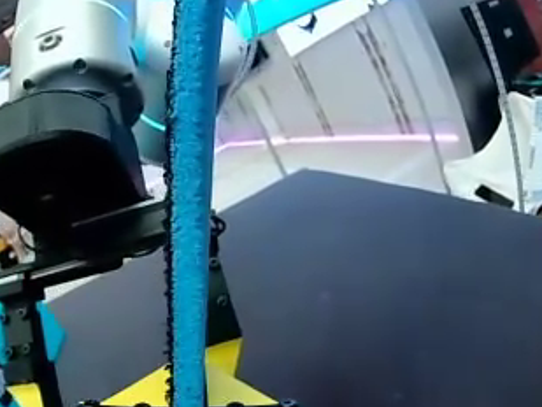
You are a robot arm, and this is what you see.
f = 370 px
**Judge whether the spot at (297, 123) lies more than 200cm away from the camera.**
yep

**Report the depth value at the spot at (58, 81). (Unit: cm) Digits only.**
18.4

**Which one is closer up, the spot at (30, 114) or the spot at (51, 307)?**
spot at (30, 114)

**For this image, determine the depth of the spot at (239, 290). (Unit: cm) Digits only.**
50.0

